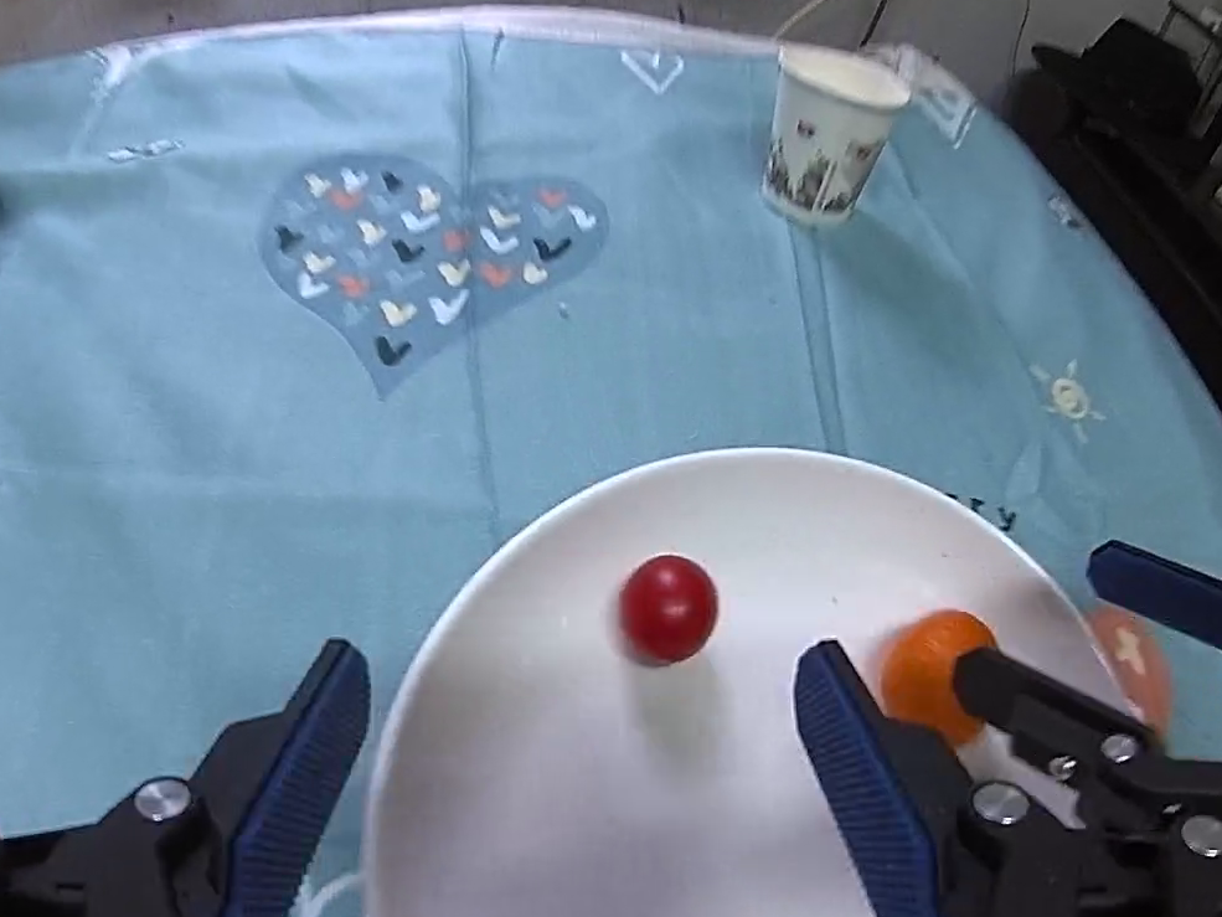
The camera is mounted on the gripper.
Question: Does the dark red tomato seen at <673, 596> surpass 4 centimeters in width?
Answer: No.

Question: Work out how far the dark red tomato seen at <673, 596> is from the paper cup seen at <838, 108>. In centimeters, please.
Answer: ~26 centimeters.

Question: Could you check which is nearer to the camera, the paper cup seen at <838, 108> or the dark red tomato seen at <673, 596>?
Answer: The dark red tomato.

